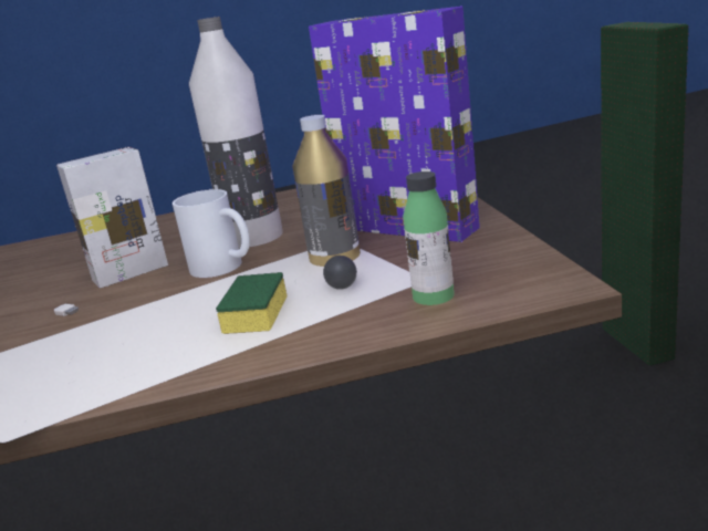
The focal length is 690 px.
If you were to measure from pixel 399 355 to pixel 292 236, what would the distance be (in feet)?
1.266

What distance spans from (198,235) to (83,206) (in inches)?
6.00

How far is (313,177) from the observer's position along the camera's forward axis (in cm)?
83.7

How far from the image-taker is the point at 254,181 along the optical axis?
3.170 feet

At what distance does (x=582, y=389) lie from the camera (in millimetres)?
1855

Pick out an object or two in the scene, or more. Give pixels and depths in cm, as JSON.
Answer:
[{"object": "mug", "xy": [210, 232], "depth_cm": 88.6}, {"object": "sponge", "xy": [251, 303], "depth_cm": 72.8}, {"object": "bottle", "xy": [324, 195], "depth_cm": 84.5}, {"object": "box", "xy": [113, 216], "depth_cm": 91.0}]

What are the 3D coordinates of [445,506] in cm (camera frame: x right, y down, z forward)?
(20.1, 53.1, 152.6)

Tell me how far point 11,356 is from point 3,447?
6.72 inches

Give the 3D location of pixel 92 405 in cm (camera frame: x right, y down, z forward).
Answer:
(-24.4, 13.0, 64.4)

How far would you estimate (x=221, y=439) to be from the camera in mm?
1876

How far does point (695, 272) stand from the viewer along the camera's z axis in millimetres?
2400

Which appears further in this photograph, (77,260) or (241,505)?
(241,505)

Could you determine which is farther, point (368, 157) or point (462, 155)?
point (368, 157)

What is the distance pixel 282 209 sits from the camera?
3.753 feet

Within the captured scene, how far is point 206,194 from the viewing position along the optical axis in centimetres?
93.4

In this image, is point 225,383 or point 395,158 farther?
point 395,158

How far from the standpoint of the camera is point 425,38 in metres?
0.813

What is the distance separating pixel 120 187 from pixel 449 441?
112.9 centimetres
